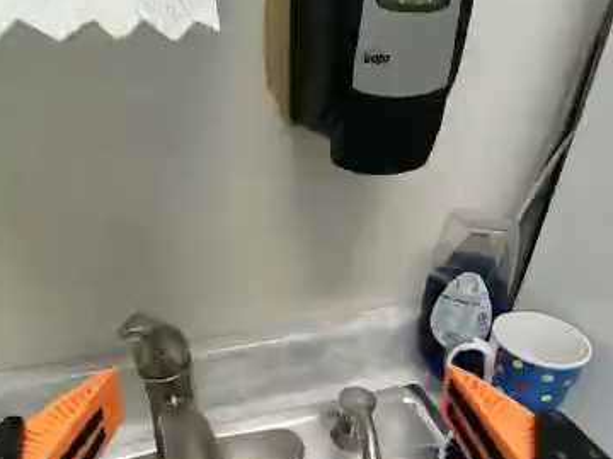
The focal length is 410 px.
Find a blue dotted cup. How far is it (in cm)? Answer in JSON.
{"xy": [537, 352], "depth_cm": 40.5}
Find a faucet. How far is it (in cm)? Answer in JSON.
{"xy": [361, 429], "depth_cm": 42.2}
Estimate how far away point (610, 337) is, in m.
0.386
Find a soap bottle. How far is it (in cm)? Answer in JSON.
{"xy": [469, 284], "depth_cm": 44.4}
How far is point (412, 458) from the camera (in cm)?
46.0
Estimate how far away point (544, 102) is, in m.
0.430
